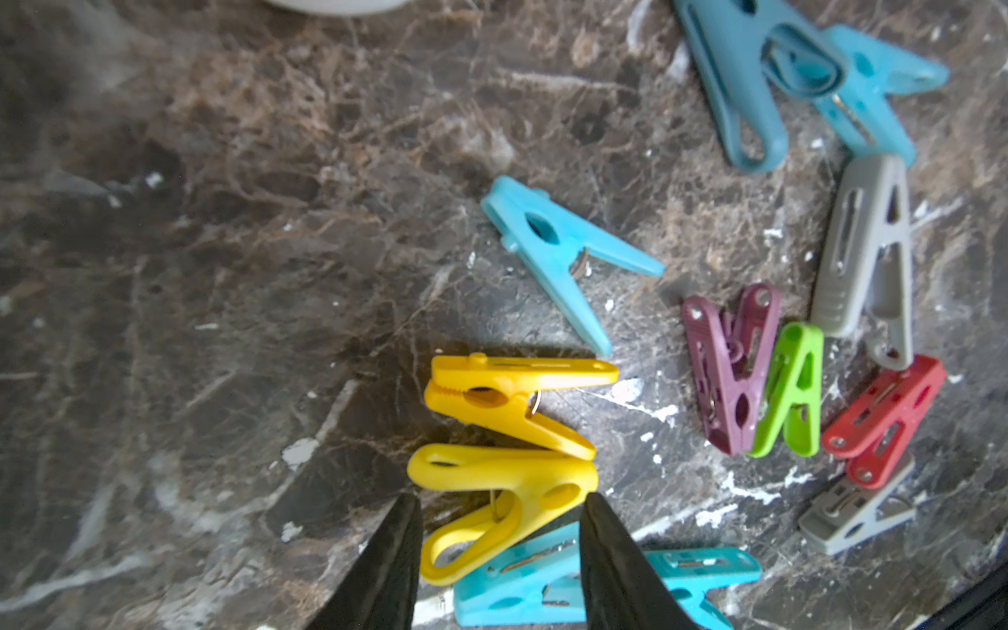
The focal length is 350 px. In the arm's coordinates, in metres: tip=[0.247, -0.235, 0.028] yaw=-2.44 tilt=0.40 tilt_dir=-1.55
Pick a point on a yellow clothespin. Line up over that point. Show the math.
Yellow clothespin: pixel (506, 491)
Where the gripper would land: (494, 502)
Error right in the picture: about 0.005 m
Error up in the picture: about 0.000 m
Picture right, in the arm's axes = (cos(yaw), sin(yaw)) = (cos(-2.44), sin(-2.44)) = (-0.764, -0.645)
Picture up, in the arm's axes = (-sin(yaw), cos(yaw)) = (0.645, -0.764)
Move = error right * picture right + error up * picture up = 0.005 * (-0.764, -0.645) + 0.000 * (0.645, -0.764) = (-0.004, -0.003) m
Target = tip + move = (0.247, -0.235) + (-0.004, -0.003) = (0.243, -0.238) m
Distance to move = sqrt((-0.004)^2 + (-0.003)^2) = 0.005 m
Lined up already (within 0.02 m)? 0.005 < 0.02, so yes
